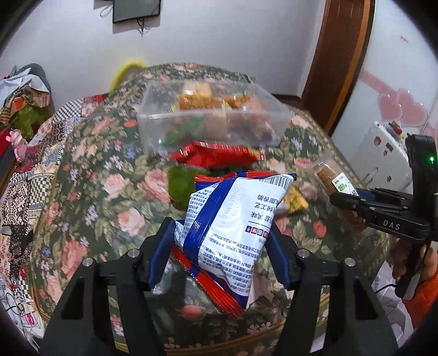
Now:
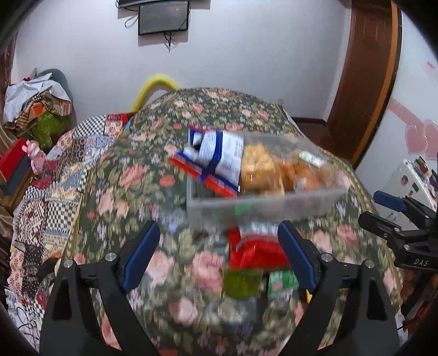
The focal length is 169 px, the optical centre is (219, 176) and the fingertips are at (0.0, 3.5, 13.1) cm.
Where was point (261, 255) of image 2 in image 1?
[198, 151]
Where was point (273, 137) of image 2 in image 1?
[226, 83]
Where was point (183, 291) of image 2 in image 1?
[133, 202]
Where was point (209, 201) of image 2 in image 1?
[155, 114]
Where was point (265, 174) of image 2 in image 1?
[203, 98]
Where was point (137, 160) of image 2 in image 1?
[107, 115]
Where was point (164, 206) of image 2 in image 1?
[126, 140]
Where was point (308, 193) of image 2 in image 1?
[249, 111]
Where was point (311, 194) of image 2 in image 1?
[250, 111]
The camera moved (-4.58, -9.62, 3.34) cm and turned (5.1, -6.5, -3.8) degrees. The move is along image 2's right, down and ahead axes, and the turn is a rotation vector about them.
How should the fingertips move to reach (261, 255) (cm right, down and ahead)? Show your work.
Match in image 1: (198, 151)
Lens distortion: too large to triangulate
Depth ≈ 16.0 cm
Right of the camera ≈ 4.5 cm
Down from the camera ≈ 8.3 cm
Offset = (right, down, depth) - fingertips = (4.5, 8.3, 16.0) - (0.0, 3.5, 13.1) = (4.5, 4.8, 2.9) cm
If I closed now, would that point be between the fingertips? no
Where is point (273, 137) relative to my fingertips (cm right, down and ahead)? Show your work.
Match in image 1: (226, 83)
Lens distortion: too large to triangulate
Depth ≈ 31.2 cm
Right of the camera ≈ 10.6 cm
Down from the camera ≈ -7.8 cm
Offset = (right, down, depth) - fingertips = (10.6, -7.8, 31.2) - (0.0, 3.5, 13.1) = (10.6, -11.3, 18.1) cm
If I closed now, would that point be between the fingertips? no
